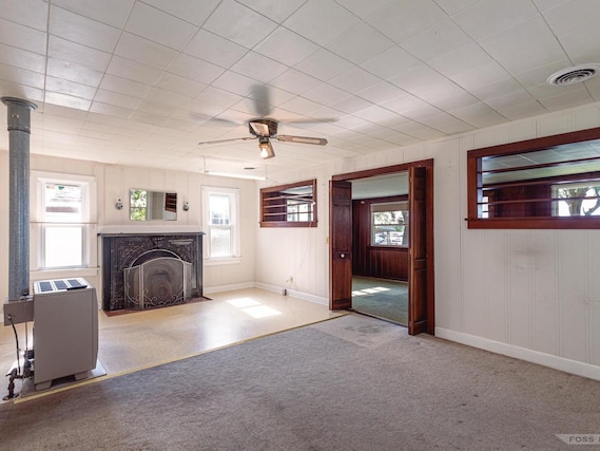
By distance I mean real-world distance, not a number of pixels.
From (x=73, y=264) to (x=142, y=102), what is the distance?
12.4 feet

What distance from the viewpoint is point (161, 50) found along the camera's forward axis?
204cm

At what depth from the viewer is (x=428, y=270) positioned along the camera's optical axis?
159 inches

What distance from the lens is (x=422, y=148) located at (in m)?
4.17

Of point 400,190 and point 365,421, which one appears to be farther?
point 400,190

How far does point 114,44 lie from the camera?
197 centimetres

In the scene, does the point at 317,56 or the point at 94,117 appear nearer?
the point at 317,56

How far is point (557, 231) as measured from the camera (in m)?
3.05

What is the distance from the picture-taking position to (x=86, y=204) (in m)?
5.43

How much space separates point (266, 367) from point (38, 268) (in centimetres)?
421

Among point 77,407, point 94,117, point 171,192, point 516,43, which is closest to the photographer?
point 516,43

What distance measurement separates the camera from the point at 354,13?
169 centimetres

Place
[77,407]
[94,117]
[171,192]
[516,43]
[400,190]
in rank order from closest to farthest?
[516,43]
[77,407]
[94,117]
[171,192]
[400,190]

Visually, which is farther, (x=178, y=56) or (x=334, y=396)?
(x=334, y=396)

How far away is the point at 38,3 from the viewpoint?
1.61 metres

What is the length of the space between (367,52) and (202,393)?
279 cm

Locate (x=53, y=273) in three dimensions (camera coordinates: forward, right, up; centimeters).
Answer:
(511, -384, -74)

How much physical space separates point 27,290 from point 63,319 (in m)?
0.42

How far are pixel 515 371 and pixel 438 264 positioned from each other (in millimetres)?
1365

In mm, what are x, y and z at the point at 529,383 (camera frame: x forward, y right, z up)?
(2725, 1976, -1358)

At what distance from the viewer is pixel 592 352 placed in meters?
2.84

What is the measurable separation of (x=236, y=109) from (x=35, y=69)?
4.78 ft

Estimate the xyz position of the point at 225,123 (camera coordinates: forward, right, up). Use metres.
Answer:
(3.41, -0.78, 1.08)
